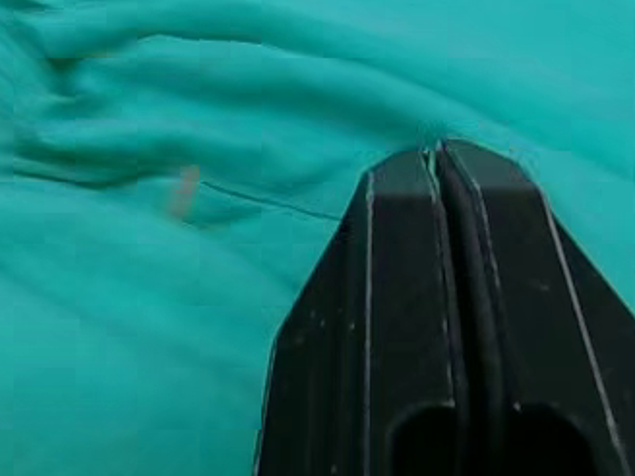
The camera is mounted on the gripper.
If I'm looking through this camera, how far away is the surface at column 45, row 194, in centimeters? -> Approximately 14.1 centimeters.
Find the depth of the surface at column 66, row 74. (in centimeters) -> That's 17.3 centimeters.
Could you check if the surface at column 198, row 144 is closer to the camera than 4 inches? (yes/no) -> No
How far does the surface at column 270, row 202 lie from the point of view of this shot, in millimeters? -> 133 millimeters or so.
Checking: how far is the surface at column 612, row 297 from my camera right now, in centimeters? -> Roughly 6.5 centimeters.
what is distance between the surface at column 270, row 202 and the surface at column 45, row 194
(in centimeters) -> Approximately 4.2 centimeters.
